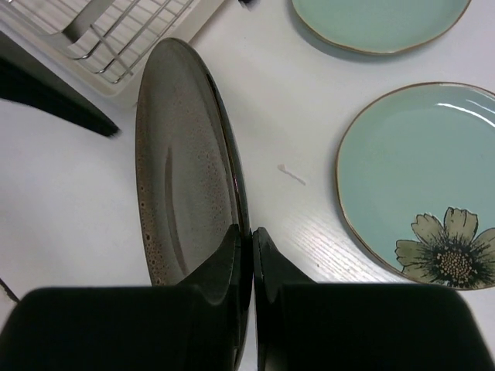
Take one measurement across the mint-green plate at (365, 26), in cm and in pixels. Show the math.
Actual size ~ 15.0 cm
Opposite edges: (308, 27), (452, 27)
Size in the image = 452 - 308 = 144 px
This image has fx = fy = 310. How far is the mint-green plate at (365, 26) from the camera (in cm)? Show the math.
Distance = focal length * actual size / size in the image = 310 * 15.0 / 144 = 32.3 cm
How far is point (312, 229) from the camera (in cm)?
30.5
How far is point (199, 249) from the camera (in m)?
0.197
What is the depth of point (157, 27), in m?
0.363
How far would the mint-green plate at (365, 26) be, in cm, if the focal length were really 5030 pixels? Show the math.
Distance = focal length * actual size / size in the image = 5030 * 15.0 / 144 = 524.0 cm
